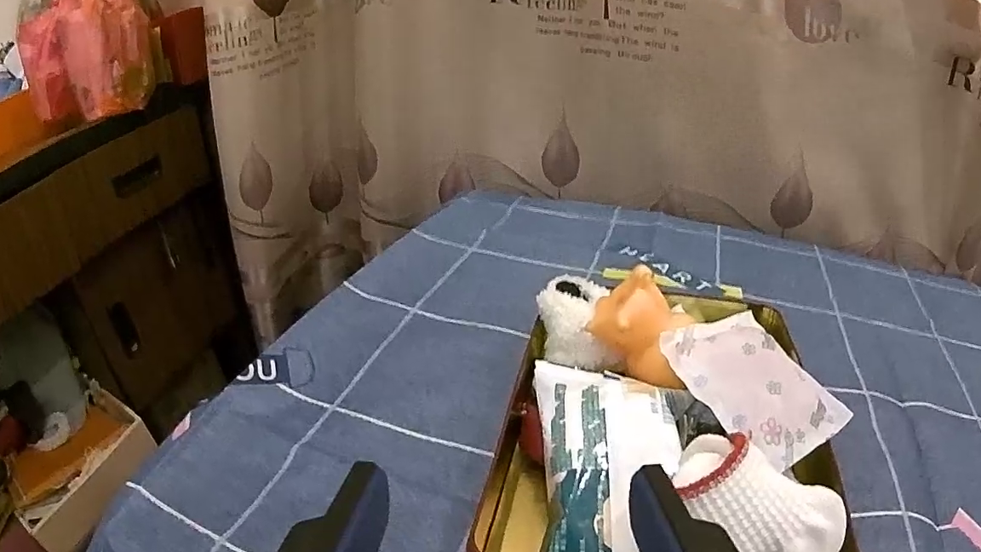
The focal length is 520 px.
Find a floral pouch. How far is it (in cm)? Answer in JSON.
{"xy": [755, 382], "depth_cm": 25.0}
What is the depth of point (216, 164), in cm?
74.8
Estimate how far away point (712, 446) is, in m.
0.212
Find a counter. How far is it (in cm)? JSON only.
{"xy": [398, 425], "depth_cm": 32.9}
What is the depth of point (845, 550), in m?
0.187
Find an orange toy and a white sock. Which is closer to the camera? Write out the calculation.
Orange toy: pixel (636, 327), depth: about 28.1 cm
White sock: pixel (764, 510), depth: about 18.3 cm
Comparison: 18.3 < 28.1
Answer: white sock
